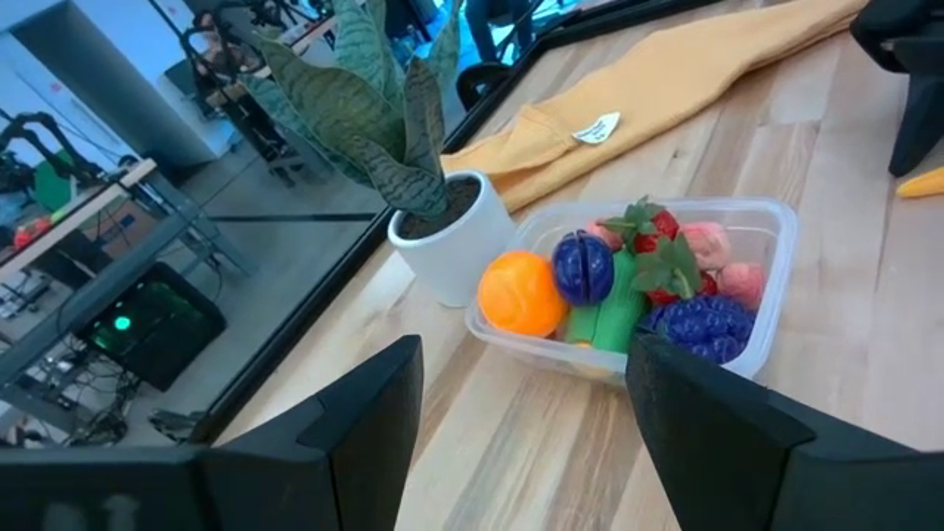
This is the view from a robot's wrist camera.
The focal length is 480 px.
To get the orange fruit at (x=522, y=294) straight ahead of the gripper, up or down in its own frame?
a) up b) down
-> b
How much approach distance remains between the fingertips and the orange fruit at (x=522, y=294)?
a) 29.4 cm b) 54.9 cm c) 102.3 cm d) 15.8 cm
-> d
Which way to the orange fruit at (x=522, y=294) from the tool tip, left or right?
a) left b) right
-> b
